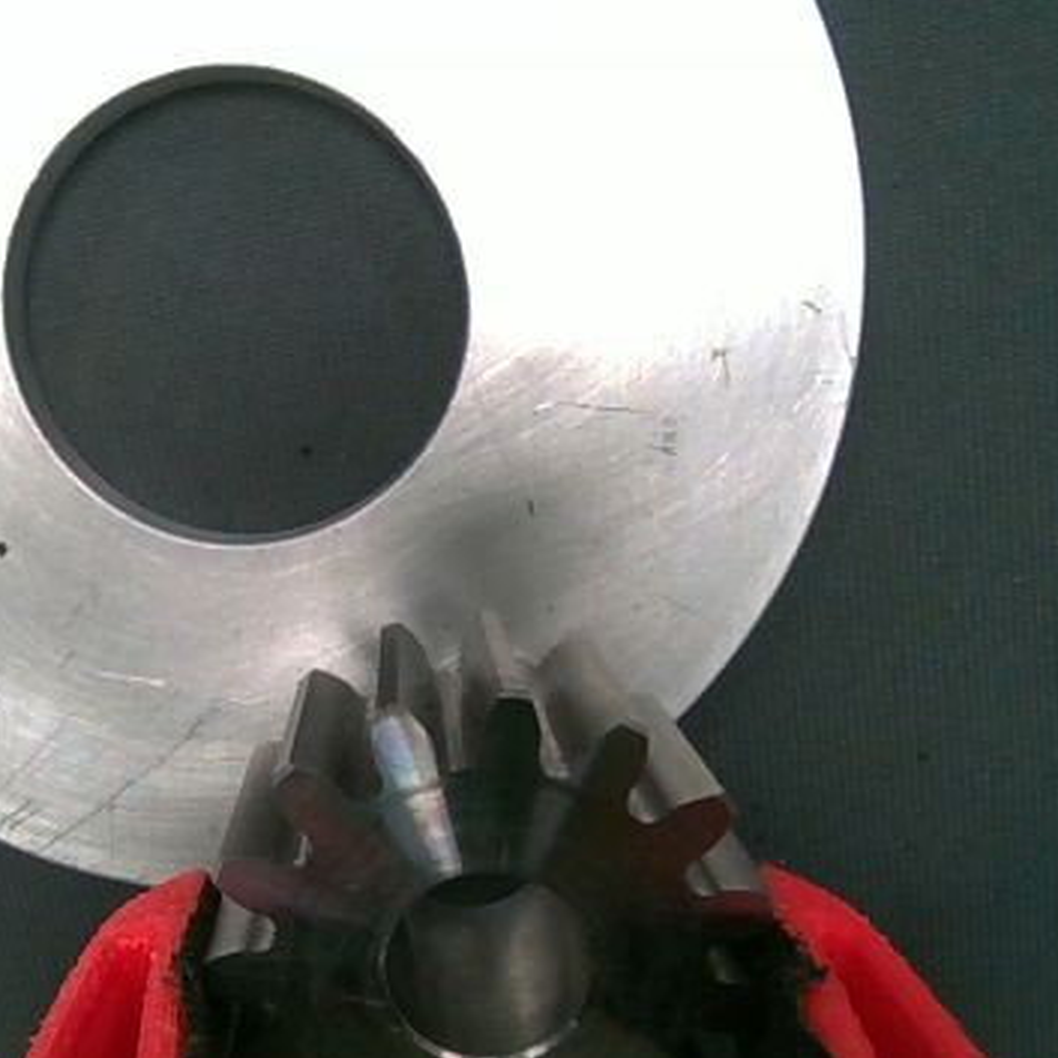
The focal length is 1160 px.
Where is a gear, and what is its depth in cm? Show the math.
Position in the image: (490, 858)
Edge pixels: (226, 844), (728, 986)
Apparent size = sqrt((728 - 226)^2 + (986 - 844)^2) = 522 px
Actual size: about 3.7 cm
Depth = focal length * actual size / apparent size = 1160 * 3.7 / 522 = 8.2 cm
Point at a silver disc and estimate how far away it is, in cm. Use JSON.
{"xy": [609, 79], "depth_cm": 12.0}
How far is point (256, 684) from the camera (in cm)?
13.5
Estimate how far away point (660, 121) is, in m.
0.121
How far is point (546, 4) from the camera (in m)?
0.118
